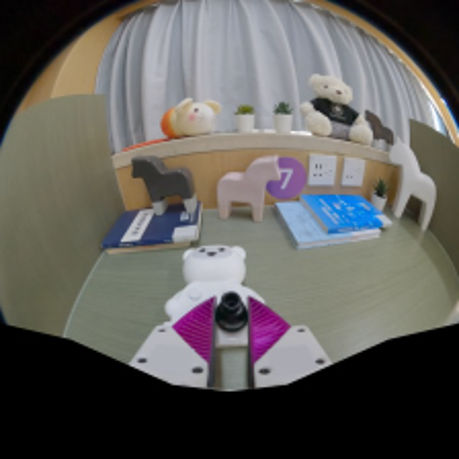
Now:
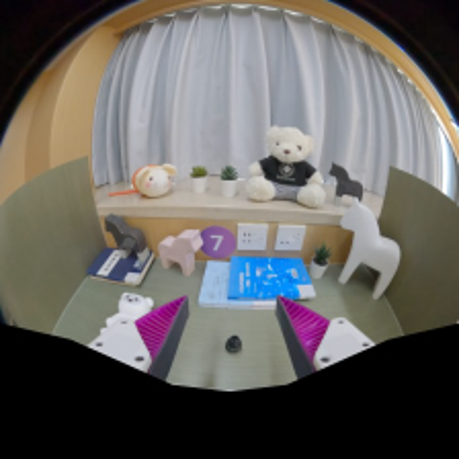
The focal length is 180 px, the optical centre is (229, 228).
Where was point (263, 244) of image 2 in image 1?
[332, 179]
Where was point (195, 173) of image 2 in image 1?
[242, 110]
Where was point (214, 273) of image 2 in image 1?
[292, 212]
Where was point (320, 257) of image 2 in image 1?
[381, 189]
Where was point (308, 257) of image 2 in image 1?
[366, 193]
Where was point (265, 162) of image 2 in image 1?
[316, 102]
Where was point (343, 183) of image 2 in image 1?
[377, 129]
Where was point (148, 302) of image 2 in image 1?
[239, 252]
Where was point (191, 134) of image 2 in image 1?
[211, 89]
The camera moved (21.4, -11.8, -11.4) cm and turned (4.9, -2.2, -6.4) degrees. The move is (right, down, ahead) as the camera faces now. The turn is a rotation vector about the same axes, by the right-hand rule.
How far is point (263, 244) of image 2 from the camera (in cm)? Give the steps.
In image 1: (332, 179)
Lens distortion: too large to triangulate
Estimated depth ≈ 54.4 cm
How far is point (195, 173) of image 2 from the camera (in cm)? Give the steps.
In image 1: (242, 110)
Lens distortion: too large to triangulate
Estimated depth ≈ 59.8 cm
